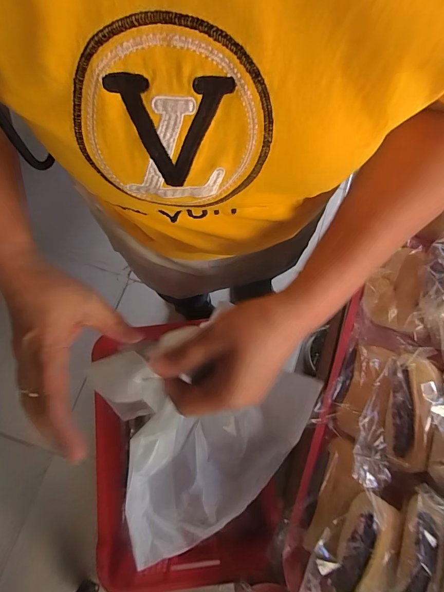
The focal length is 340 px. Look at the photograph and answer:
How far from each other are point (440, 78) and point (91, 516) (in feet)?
4.129

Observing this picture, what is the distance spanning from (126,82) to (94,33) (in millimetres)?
22

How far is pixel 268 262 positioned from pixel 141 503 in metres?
0.432

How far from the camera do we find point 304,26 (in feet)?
0.472

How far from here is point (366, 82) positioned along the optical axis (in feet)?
0.531

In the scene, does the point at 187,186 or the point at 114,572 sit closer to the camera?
the point at 187,186

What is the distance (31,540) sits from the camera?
3.137 feet

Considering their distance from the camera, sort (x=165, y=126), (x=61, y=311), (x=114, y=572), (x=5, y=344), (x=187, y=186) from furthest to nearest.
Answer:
(x=5, y=344), (x=114, y=572), (x=61, y=311), (x=187, y=186), (x=165, y=126)

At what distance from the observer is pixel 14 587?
100.1 cm

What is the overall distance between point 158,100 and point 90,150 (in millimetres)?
52

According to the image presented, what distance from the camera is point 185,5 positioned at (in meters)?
0.139

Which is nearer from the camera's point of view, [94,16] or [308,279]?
[94,16]

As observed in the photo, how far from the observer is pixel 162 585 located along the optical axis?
0.654 m

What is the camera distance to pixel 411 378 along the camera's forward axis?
1.140ft

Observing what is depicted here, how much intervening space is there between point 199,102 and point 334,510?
36.9cm

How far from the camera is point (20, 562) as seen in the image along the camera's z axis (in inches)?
39.72

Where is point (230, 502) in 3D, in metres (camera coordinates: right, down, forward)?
(0.010, 0.222, 0.364)

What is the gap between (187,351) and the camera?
9.69 inches

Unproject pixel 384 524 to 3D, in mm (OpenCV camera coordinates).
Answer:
(149, 209, 310)

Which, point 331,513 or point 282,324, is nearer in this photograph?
point 282,324

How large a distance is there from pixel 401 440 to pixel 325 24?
1.133 feet

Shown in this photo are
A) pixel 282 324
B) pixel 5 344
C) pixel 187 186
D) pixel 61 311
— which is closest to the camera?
pixel 187 186

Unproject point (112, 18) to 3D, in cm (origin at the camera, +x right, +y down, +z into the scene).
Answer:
(-4.7, -12.0, 14.7)
